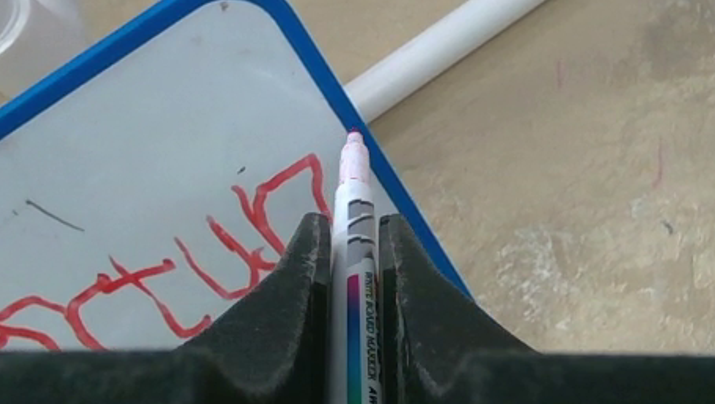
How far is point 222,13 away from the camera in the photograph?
0.581 feet

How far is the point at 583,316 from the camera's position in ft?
1.043

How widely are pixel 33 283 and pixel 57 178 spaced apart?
0.036 meters

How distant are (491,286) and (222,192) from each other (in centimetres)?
17.5

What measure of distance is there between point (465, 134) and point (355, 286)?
26.0 centimetres

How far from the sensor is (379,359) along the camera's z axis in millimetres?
109

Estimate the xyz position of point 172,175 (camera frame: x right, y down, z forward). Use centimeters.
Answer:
(-5.3, -0.8, 19.6)

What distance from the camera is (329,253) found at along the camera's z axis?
0.125 meters

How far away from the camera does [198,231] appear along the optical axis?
20.9cm

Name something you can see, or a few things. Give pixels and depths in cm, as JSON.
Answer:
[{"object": "white marker", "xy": [352, 176], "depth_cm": 17.7}, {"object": "floor", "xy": [585, 62], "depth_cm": 36.9}, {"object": "whiteboard", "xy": [65, 225], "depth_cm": 19.4}]

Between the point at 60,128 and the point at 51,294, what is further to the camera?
the point at 51,294

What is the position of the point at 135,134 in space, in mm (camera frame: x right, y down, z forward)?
(-61, -19, 187)

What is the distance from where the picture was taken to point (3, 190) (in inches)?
7.21

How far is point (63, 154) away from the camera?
0.183 metres

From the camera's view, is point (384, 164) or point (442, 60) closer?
point (384, 164)

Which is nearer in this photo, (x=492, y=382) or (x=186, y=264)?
(x=492, y=382)

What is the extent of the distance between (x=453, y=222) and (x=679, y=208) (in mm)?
109

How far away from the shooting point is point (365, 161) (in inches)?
7.33
